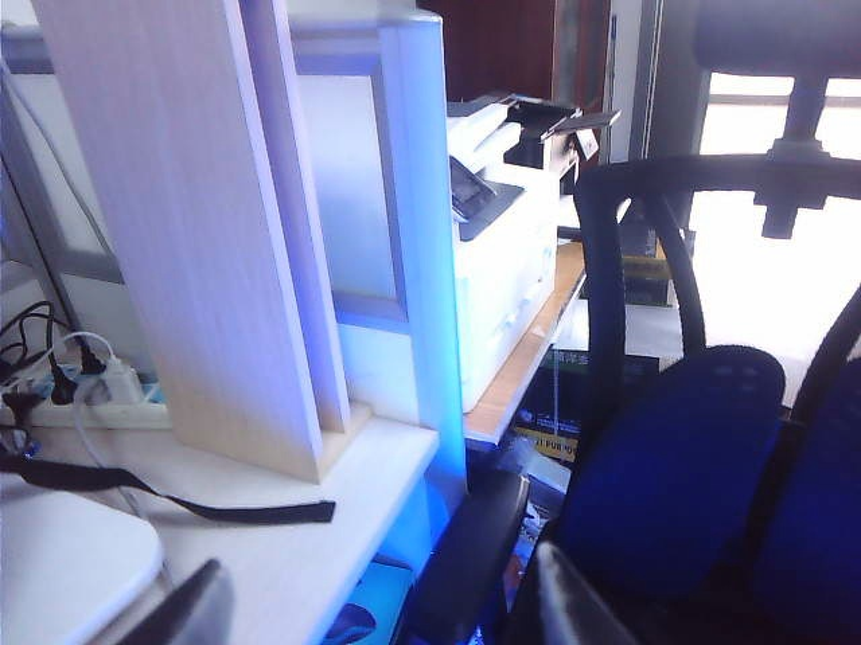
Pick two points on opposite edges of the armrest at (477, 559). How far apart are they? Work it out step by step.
Physical size: about 7.8 cm
Edges: (439, 541), (502, 572)
Size in the image = sqrt((502 - 439)^2 + (572 - 541)^2) = 70 px
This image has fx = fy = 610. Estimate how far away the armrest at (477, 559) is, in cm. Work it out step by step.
Distance from the camera = focal length * physical size / size in the image = 610 * 7.8 / 70 = 68.0 cm
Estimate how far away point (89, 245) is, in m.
0.853
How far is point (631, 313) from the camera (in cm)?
143.7
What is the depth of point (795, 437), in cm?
72.0
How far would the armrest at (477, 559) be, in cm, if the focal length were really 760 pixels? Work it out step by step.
Distance from the camera = focal length * physical size / size in the image = 760 * 7.8 / 70 = 84.7 cm
